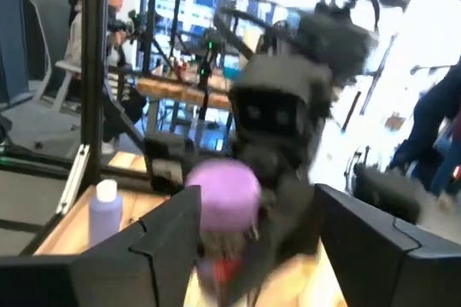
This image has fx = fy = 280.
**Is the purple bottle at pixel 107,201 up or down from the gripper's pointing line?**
down

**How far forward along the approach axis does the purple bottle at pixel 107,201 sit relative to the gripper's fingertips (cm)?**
27.2 centimeters

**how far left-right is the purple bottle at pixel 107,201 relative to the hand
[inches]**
8.3 inches to the left

